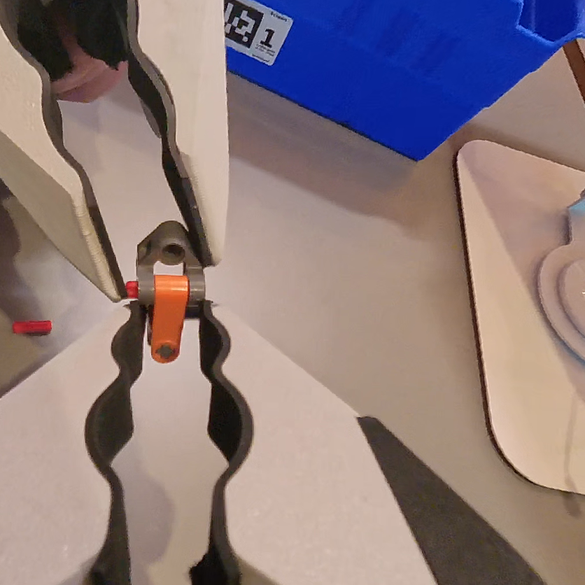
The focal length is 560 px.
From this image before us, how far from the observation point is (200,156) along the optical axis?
13.1cm

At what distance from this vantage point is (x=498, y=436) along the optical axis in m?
0.306

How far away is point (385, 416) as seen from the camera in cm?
28.6

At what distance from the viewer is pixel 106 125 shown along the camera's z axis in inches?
11.59

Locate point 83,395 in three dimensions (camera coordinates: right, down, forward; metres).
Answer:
(-0.036, 0.018, 0.091)

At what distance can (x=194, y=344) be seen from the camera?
256 mm

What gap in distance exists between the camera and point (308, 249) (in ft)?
1.034

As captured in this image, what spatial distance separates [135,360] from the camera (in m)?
0.118

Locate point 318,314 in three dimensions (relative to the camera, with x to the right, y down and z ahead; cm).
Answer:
(1.0, 1.3, 29.7)

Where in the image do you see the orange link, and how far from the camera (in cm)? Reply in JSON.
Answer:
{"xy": [167, 315], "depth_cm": 13.5}

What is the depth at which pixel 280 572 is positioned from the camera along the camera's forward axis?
6.7 centimetres

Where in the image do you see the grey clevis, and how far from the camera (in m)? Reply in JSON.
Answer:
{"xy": [166, 253], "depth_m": 0.138}

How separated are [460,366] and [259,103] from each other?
0.189m
